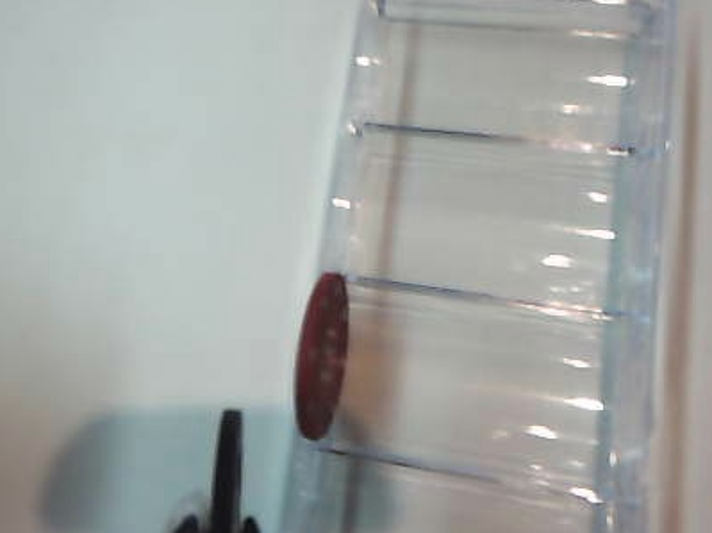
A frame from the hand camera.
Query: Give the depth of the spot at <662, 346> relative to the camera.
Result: 8.0 in.
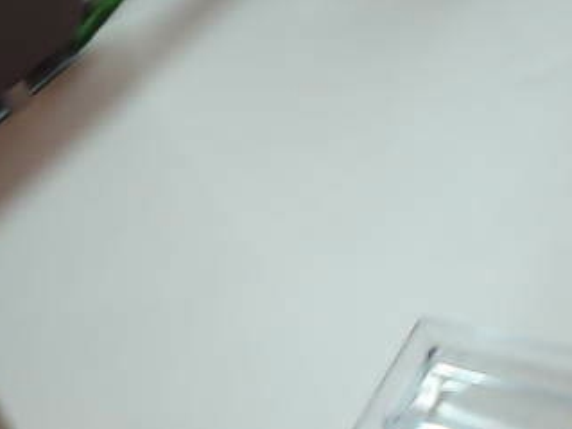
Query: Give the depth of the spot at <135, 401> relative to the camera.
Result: 14.6 in.
